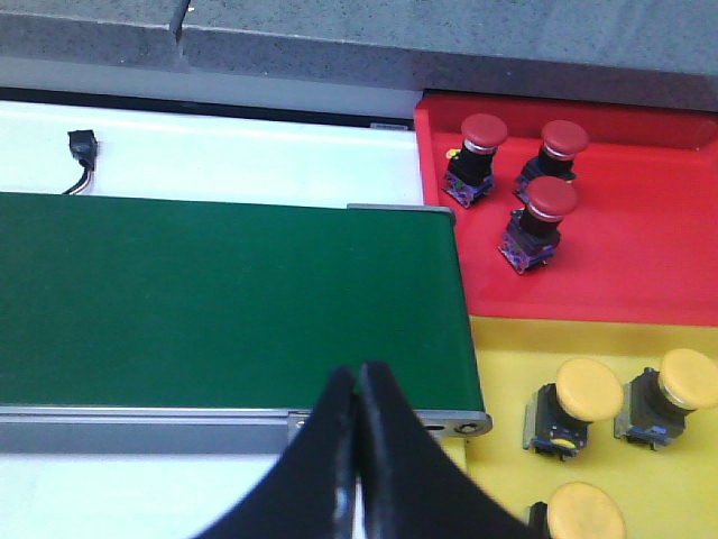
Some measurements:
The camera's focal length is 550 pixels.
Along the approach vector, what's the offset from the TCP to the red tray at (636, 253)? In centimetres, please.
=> Roughly 35.1 cm ahead of the tips.
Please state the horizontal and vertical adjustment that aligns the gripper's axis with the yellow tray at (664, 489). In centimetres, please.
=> You'd move 19.3 cm to the right and 19.3 cm down.
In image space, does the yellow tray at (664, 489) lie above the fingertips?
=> No.
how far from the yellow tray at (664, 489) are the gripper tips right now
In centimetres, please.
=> It measures 33.0 cm.
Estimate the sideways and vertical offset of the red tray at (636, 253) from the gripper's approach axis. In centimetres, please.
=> The alignment correction needed for the red tray at (636, 253) in the gripper's own frame is 23.5 cm to the right and 9.4 cm down.
